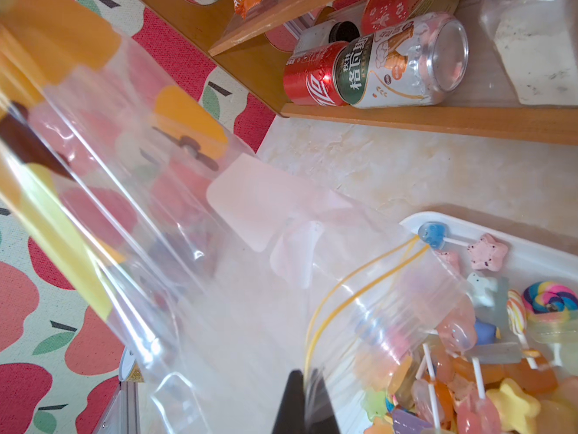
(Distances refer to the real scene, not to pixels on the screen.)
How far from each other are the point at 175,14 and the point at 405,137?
0.330 metres

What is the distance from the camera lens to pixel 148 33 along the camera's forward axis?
486 millimetres

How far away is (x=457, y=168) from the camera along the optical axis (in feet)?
0.790

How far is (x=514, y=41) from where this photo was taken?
159 millimetres

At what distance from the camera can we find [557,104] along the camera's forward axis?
180 mm

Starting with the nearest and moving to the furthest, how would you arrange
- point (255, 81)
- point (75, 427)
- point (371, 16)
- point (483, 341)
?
point (483, 341) < point (371, 16) < point (255, 81) < point (75, 427)

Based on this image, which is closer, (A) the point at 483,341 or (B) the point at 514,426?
(B) the point at 514,426

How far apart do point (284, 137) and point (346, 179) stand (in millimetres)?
192

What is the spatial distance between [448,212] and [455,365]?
0.379ft

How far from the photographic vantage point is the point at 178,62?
51.5cm

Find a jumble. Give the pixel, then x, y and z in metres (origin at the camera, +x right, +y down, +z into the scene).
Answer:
[514, 399], at (0.116, 0.087, 0.143)

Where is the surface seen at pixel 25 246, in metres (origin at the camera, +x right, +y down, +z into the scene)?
(-0.431, 0.047, 0.497)

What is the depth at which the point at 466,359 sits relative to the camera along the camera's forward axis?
0.162 m

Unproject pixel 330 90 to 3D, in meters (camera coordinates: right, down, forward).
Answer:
(0.047, -0.131, 0.326)

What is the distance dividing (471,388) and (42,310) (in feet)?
2.181

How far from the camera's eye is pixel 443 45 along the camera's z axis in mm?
217

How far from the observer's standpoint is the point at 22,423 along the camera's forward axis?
1.921 ft

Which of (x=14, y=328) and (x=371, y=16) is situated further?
(x=14, y=328)
